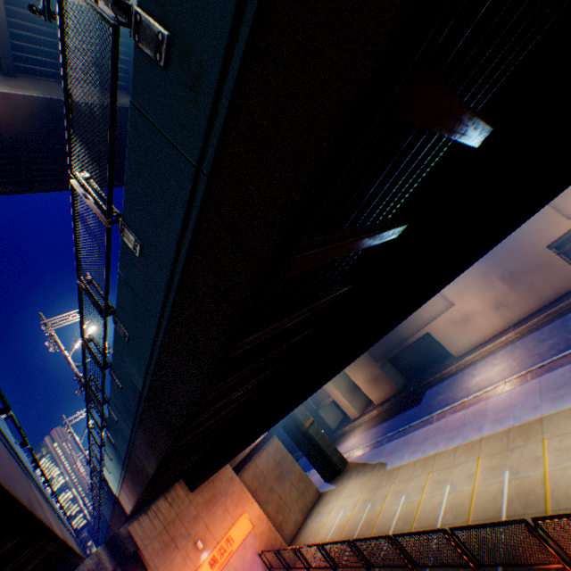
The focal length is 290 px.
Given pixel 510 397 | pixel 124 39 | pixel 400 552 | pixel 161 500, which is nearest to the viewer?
pixel 400 552

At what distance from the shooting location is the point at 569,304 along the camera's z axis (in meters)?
19.0

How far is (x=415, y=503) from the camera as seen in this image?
14.2 meters

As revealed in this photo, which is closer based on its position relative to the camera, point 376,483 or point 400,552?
point 400,552

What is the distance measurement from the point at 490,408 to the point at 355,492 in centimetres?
1083

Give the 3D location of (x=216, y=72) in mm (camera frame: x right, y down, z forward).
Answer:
(-566, -1742, 2338)

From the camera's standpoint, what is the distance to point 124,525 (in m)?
16.6

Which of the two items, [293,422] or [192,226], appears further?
[293,422]

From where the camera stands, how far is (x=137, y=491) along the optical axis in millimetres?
11188

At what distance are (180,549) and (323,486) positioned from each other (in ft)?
42.8

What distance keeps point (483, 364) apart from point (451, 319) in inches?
198

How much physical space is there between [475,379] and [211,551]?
20664 mm

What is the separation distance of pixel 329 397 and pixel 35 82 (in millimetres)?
39395

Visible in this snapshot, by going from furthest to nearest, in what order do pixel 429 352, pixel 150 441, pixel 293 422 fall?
pixel 429 352
pixel 293 422
pixel 150 441

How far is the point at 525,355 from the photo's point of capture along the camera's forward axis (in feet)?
59.4

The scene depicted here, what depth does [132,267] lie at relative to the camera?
4.59 metres

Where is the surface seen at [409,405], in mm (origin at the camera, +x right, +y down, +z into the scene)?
(11457, 11046, 26281)

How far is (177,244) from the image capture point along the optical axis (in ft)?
11.7

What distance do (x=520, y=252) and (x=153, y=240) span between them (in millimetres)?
26003

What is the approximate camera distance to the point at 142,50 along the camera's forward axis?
110 inches

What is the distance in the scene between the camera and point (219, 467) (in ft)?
47.3

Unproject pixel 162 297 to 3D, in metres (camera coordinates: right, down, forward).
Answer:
(-1.84, 0.18, 4.27)

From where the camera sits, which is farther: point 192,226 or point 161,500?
point 161,500
